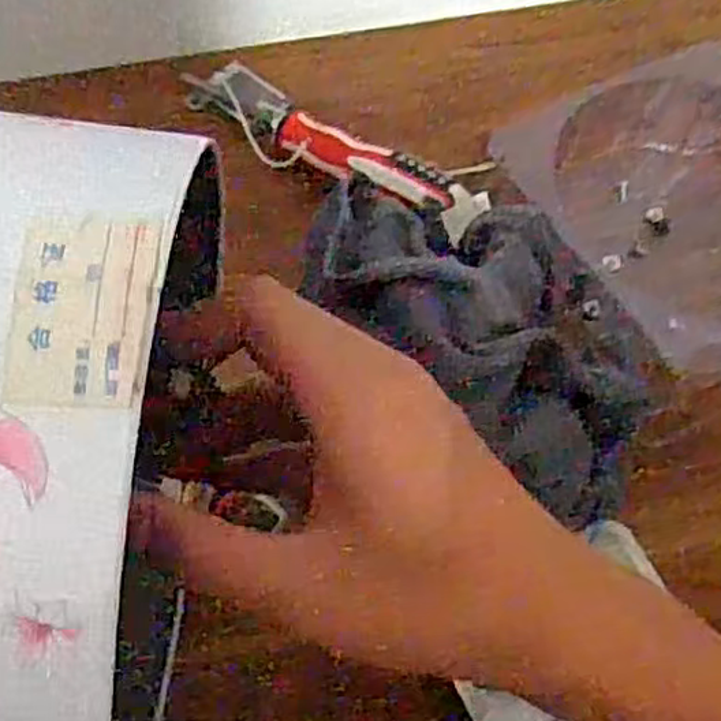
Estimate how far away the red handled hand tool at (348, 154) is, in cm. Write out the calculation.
Edge pixels: (181, 75), (469, 227)
Real size across the line of sight ≈ 17.1 cm
Size in pixels = √((469 − 181)² + (227 − 75)²) = 326 px
Focal length ≈ 900 px
Distance from the camera = focal length × real size ÷ size in pixels = 900 × 17.1 ÷ 326 = 47.2 cm
